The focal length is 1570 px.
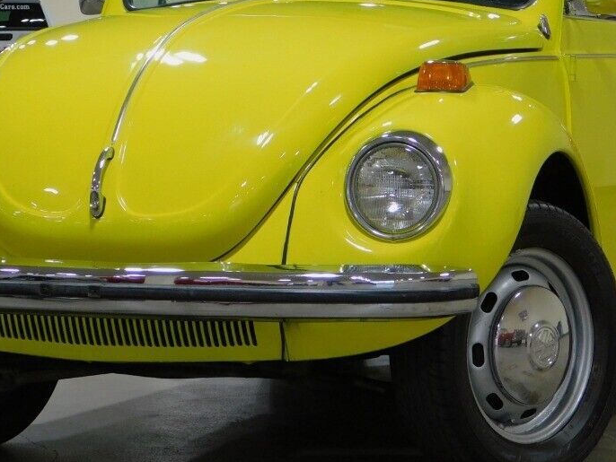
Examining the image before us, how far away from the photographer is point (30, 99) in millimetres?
3669

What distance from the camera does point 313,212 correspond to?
3316mm

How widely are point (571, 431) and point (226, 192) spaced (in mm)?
1025

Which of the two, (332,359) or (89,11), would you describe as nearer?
(332,359)

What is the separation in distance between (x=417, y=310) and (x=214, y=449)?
106 cm

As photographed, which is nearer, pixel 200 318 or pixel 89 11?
pixel 200 318

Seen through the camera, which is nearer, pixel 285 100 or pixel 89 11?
pixel 285 100

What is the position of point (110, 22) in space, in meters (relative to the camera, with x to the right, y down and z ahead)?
(-0.50, -0.53, 4.01)

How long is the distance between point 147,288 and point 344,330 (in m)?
0.42

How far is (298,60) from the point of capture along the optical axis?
3.55m

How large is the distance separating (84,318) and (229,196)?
1.38ft

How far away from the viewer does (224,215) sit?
3.34 m

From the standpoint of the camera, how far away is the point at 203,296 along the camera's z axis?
10.5 feet

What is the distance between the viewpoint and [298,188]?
335cm

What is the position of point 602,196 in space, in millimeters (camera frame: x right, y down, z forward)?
(769, -89, 4101)

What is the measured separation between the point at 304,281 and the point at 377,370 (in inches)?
54.7

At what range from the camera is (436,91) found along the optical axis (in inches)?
137

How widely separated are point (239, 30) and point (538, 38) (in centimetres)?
79

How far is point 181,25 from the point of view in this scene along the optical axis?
12.6 ft

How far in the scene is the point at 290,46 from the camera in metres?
3.63

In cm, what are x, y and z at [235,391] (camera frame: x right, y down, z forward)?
(-22, 50, 488)
